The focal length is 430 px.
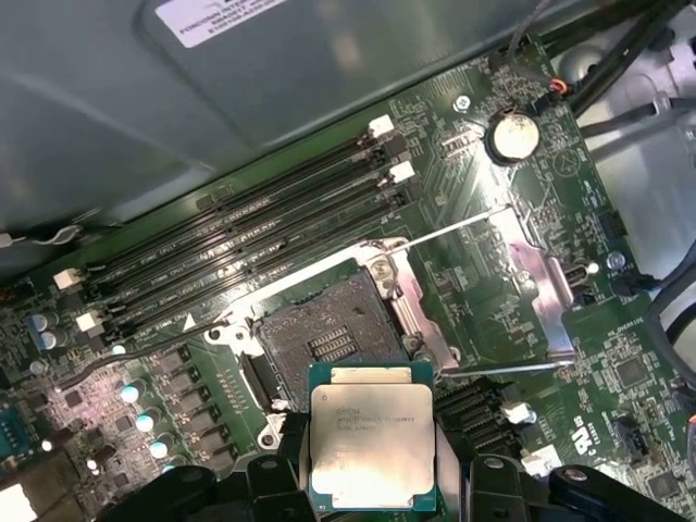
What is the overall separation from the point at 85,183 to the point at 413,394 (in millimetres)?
132

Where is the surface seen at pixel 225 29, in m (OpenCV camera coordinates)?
(-0.026, -0.051, 0.092)

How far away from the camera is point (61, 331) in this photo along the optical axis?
0.20 meters

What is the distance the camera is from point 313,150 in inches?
7.58

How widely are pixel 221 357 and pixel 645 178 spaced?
0.726 feet

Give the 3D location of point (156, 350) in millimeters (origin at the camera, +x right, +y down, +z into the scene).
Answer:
(-87, 39, 198)

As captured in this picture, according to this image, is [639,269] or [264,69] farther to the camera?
[639,269]

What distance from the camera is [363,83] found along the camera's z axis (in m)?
0.17

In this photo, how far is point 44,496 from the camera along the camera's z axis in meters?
0.18

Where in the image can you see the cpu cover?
[549, 299]

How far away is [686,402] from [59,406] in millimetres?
292

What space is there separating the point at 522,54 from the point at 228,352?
189mm

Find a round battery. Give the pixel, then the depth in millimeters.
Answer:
[511,135], 188 millimeters

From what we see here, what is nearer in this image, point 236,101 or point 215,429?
point 236,101

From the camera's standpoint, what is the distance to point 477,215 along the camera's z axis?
0.636ft

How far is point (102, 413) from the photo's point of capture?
20.1 cm

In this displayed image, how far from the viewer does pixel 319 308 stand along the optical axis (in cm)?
19.5

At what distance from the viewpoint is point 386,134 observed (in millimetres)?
186

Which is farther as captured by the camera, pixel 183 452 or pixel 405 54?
pixel 183 452
